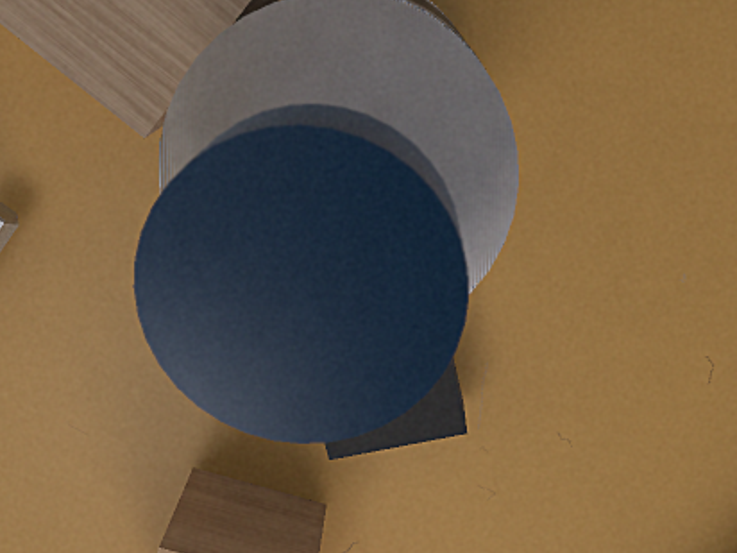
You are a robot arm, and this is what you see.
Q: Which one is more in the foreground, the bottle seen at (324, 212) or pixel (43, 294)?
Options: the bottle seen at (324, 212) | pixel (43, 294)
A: the bottle seen at (324, 212)
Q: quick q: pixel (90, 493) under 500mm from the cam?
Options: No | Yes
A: Yes
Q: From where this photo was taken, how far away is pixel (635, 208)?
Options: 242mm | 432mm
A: 242mm
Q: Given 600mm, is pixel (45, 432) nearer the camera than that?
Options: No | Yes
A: Yes
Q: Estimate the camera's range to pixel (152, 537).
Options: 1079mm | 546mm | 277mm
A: 277mm
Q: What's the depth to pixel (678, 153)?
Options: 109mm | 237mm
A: 237mm
